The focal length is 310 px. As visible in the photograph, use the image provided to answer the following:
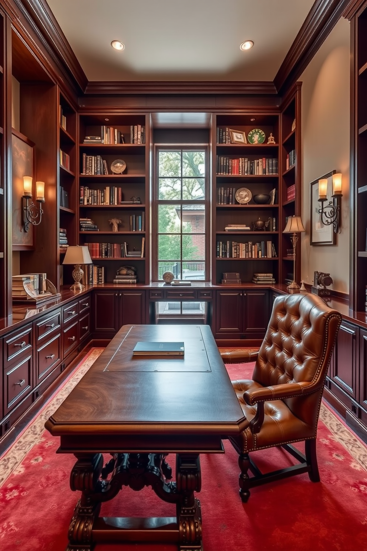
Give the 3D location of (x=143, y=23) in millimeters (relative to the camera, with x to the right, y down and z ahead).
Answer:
(-416, -2611, 3264)

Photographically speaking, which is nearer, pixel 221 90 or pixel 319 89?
pixel 319 89

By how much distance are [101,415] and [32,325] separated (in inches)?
64.0

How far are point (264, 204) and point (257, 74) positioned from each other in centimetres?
169

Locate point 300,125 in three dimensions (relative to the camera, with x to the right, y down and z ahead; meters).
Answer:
(1.45, -1.86, 3.91)

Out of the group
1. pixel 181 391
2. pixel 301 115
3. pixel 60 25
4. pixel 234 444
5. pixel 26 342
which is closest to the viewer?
pixel 181 391

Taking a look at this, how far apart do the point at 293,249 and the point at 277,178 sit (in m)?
1.13

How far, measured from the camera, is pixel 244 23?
3258 mm

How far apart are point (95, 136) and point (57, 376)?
3299 millimetres

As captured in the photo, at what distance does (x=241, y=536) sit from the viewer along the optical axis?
1.41 m

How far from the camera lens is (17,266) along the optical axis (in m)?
3.55

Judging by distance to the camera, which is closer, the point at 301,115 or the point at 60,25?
the point at 60,25

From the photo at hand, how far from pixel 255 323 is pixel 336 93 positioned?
274 cm

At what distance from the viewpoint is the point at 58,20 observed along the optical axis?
127 inches

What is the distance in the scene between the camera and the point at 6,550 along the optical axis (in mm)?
1360

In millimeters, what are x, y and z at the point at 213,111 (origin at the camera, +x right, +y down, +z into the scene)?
(413, -2268, 4359)

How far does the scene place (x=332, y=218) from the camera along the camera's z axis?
3.08 meters

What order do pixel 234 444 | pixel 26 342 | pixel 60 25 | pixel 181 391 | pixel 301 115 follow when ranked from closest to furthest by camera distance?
pixel 181 391 < pixel 234 444 < pixel 26 342 < pixel 60 25 < pixel 301 115

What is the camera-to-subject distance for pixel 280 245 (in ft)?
14.7

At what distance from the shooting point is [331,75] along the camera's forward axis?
3.09 m

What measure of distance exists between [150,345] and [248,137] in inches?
154

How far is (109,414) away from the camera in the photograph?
3.79ft
